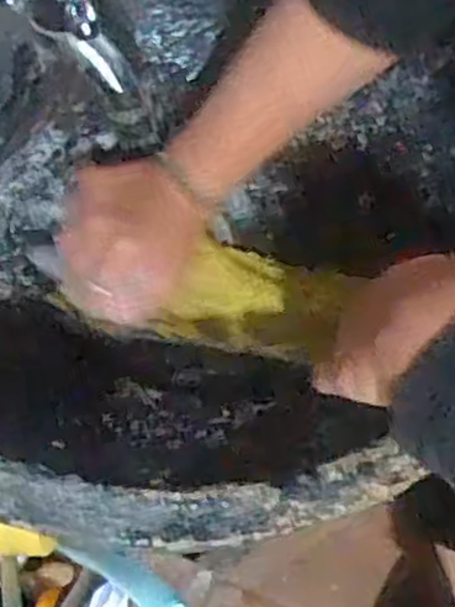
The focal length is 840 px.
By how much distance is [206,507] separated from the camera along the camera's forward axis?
32.8 cm

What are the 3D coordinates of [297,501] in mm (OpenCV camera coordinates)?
(27, 78, 332)

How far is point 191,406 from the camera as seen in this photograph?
45.7 centimetres

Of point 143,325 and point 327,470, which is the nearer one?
point 327,470

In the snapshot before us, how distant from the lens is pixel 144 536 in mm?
322

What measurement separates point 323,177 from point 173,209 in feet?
0.344

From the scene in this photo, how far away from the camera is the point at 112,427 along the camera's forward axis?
0.446 m

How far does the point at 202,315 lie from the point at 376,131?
0.154 meters

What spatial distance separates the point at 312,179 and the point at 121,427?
0.202 m

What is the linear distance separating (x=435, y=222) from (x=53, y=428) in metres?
0.249

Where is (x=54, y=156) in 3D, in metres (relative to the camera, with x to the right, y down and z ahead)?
(-0.111, -0.095, 0.531)

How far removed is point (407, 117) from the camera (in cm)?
50.1

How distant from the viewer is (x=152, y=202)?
0.482 meters

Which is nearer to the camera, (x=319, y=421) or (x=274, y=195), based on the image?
(x=319, y=421)

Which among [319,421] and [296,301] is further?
[296,301]

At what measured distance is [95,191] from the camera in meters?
0.485

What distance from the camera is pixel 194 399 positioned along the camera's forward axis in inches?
18.03

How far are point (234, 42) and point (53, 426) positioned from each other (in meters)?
0.272

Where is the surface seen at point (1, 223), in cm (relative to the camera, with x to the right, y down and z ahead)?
(-13.9, -4.9, 50.6)

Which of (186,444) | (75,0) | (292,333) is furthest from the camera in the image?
(292,333)

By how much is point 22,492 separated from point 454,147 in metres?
0.312

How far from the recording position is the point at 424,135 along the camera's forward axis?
49.7 centimetres

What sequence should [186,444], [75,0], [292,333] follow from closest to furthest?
1. [75,0]
2. [186,444]
3. [292,333]
